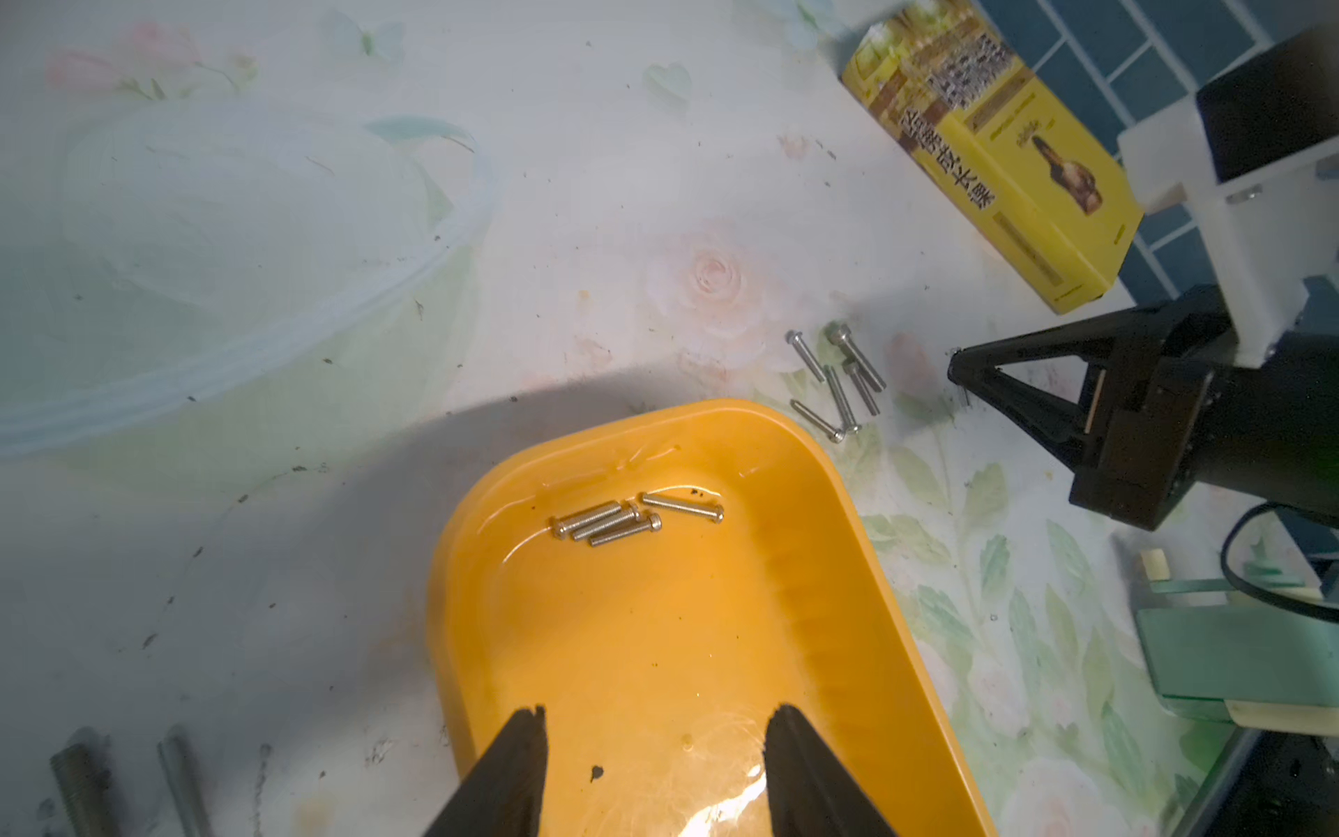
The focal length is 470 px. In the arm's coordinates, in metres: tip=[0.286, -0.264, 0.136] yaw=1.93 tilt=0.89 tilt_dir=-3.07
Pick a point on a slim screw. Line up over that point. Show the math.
Slim screw: pixel (648, 524)
Where the gripper would land: (563, 676)
Offset right in the image ~ 0.037 m
Offset up in the image ~ 0.063 m
Image right, in the arm's axes = (cos(yaw), sin(yaw)) = (cos(1.93), sin(1.93)) = (-0.352, 0.936)
Image up, in the arm's axes = (-sin(yaw), cos(yaw)) = (-0.936, -0.352)
Move = offset right * image right + offset up * image up = 0.037 * (-0.352, 0.936) + 0.063 * (-0.936, -0.352) = (-0.072, 0.012) m
Goal = tip + move = (0.286, -0.264) + (-0.072, 0.012) = (0.214, -0.252) m
Length of the move = sqrt((-0.072)**2 + 0.012**2) = 0.073 m
Lined up before the move (within 0.02 m)? 0.073 >= 0.02, so no
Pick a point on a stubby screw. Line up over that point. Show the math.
Stubby screw: pixel (839, 434)
Where the gripper would land: (563, 676)
Offset right in the image ~ 0.156 m
Offset up in the image ~ 0.121 m
Image right, in the arm's axes = (cos(yaw), sin(yaw)) = (cos(1.93), sin(1.93)) = (-0.352, 0.936)
Image up, in the arm's axes = (-sin(yaw), cos(yaw)) = (-0.936, -0.352)
Move = offset right * image right + offset up * image up = 0.156 * (-0.352, 0.936) + 0.121 * (-0.936, -0.352) = (-0.168, 0.103) m
Goal = tip + move = (0.286, -0.264) + (-0.168, 0.103) = (0.118, -0.161) m
Length of the move = sqrt((-0.168)**2 + 0.103**2) = 0.197 m
Lined up before the move (within 0.02 m)? 0.197 >= 0.02, so no
